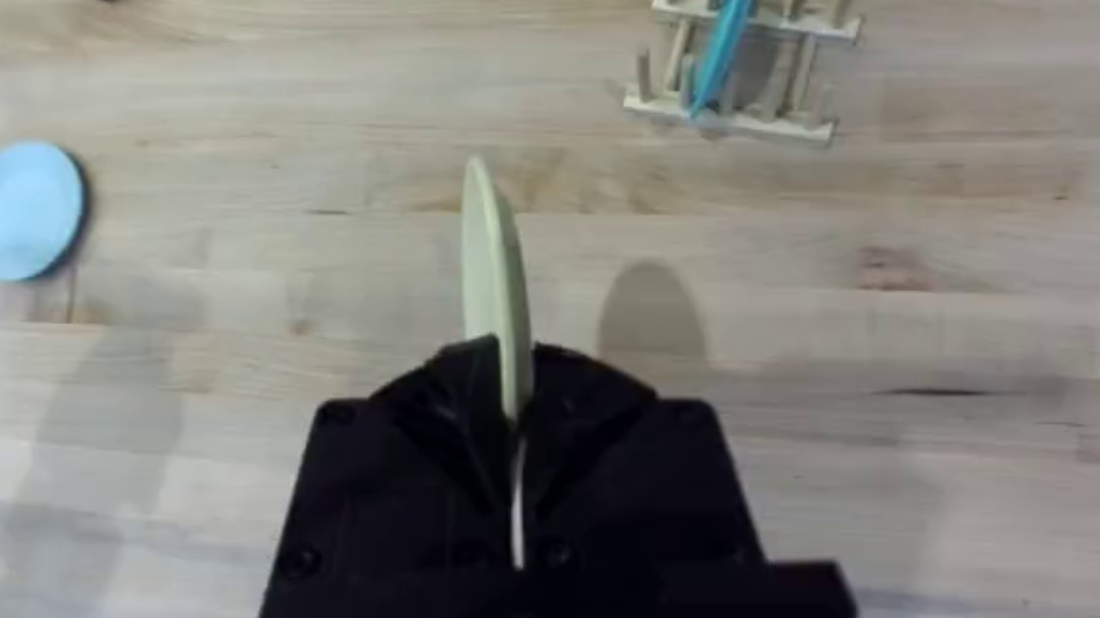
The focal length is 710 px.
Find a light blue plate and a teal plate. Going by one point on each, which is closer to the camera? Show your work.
Light blue plate: at (24, 210), depth ~ 56.9 cm
Teal plate: at (729, 26), depth ~ 34.6 cm
Compare the depths: 34.6 < 56.9
Closer to the camera: teal plate
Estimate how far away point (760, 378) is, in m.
0.424
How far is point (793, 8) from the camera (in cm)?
42.9
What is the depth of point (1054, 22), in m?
0.417
